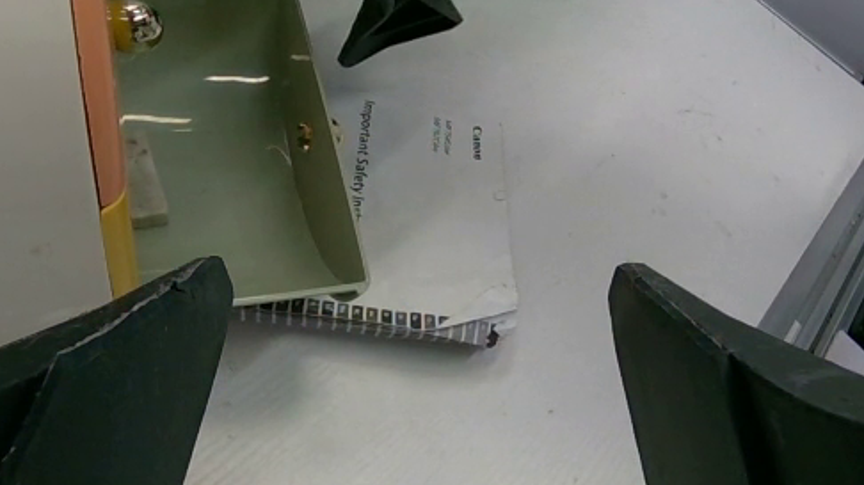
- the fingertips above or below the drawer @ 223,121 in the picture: below
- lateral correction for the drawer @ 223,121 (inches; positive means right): -5.1
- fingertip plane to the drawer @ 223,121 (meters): 0.221
